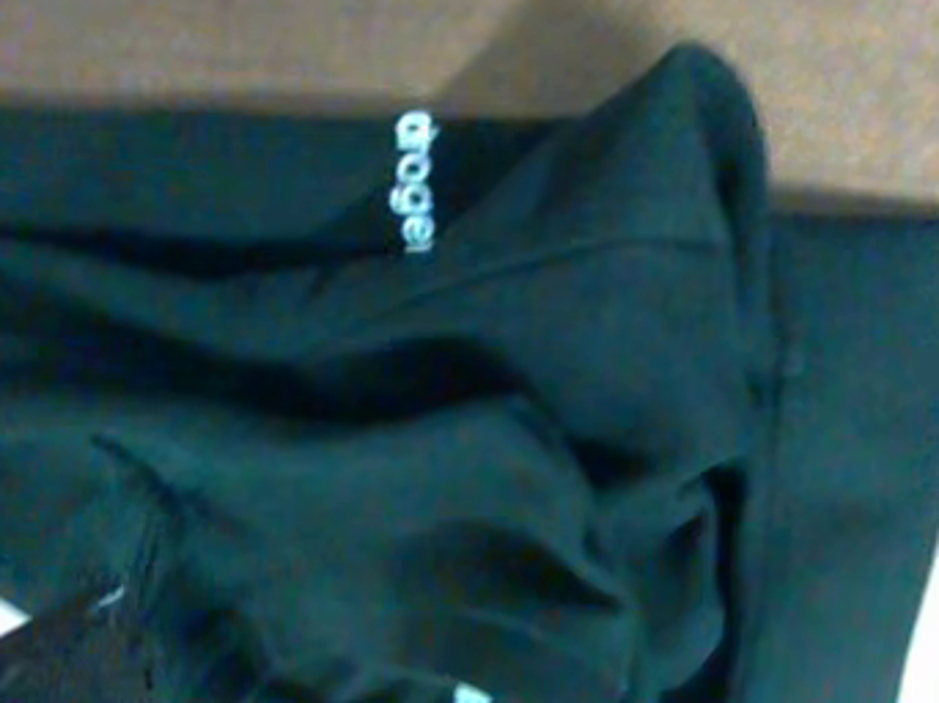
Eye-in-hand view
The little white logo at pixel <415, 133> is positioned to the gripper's left.
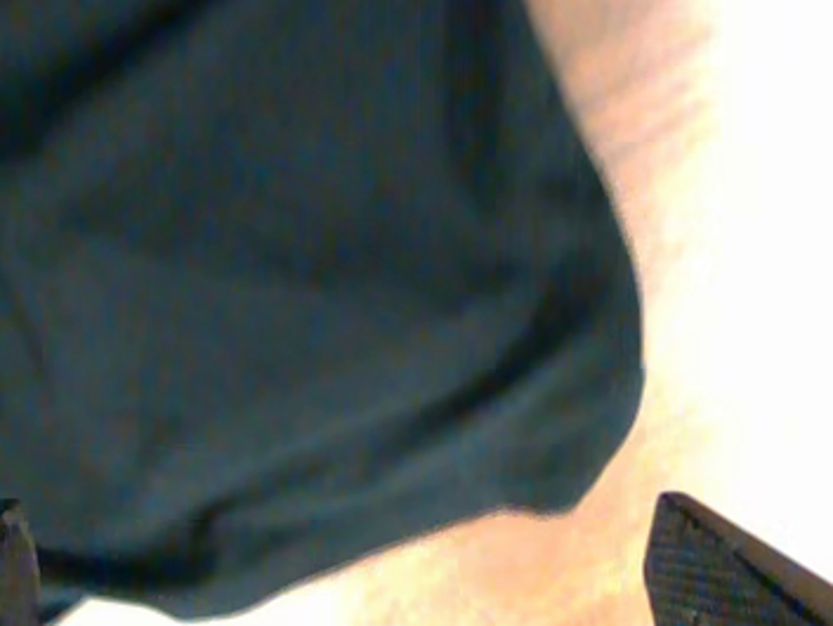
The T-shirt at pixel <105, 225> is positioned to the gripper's left.
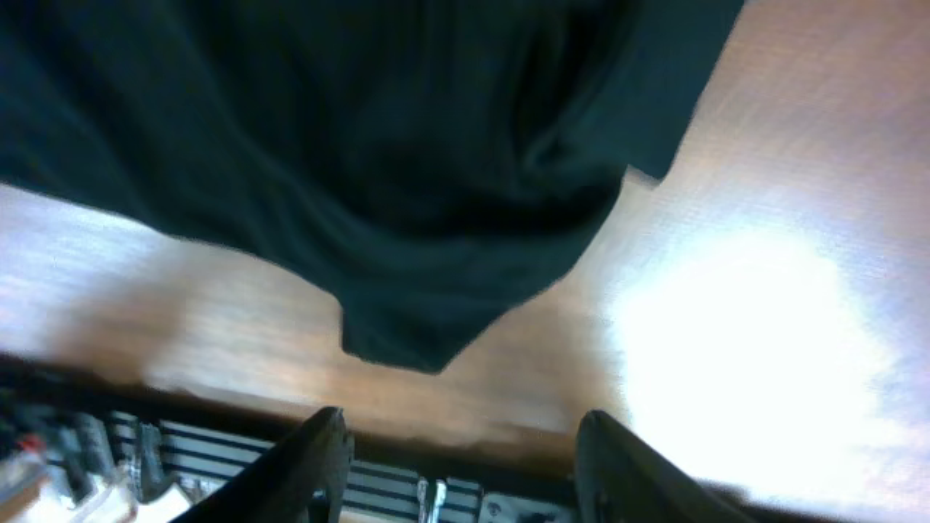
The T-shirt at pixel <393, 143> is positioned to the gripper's left.
